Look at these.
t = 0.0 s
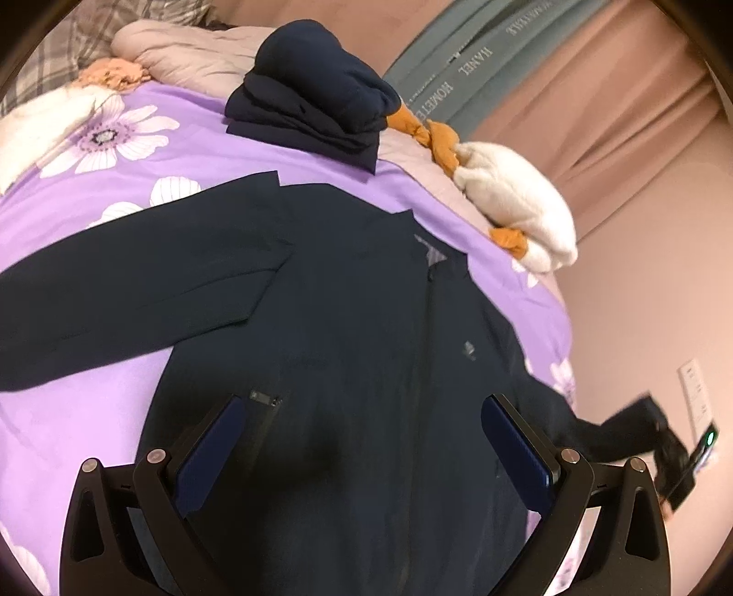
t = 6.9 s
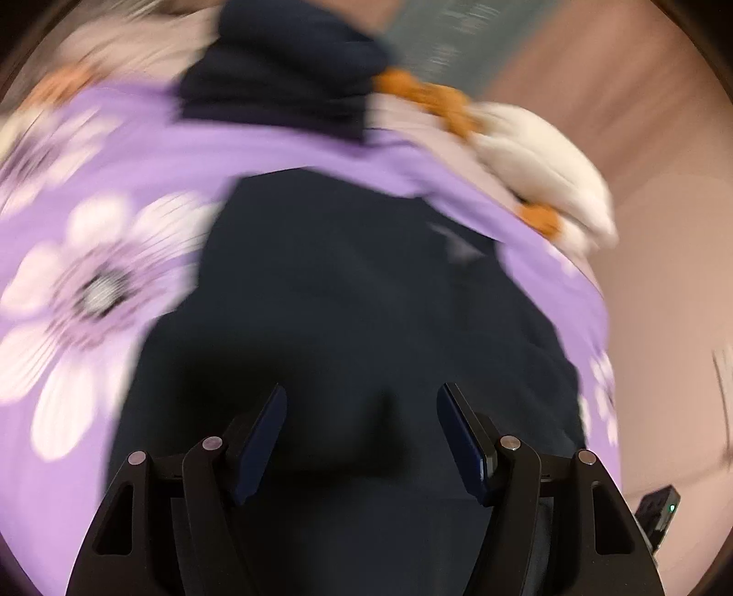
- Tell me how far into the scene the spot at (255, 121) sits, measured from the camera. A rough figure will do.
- about 292 mm
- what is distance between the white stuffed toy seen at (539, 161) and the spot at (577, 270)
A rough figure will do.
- about 270 mm
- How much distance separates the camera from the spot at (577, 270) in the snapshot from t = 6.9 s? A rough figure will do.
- about 532 mm
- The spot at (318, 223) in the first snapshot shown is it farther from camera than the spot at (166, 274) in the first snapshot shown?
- yes
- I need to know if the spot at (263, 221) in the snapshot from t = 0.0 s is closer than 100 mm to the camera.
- no
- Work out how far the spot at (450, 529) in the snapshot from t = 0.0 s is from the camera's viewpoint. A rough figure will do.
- about 240 mm
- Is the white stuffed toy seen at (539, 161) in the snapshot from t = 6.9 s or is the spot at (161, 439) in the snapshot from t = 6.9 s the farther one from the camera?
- the white stuffed toy seen at (539, 161) in the snapshot from t = 6.9 s
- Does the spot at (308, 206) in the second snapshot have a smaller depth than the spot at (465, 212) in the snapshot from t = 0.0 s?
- yes
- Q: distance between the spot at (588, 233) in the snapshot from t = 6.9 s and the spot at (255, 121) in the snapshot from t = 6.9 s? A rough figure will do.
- about 735 mm
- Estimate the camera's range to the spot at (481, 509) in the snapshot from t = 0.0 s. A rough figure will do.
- about 276 mm
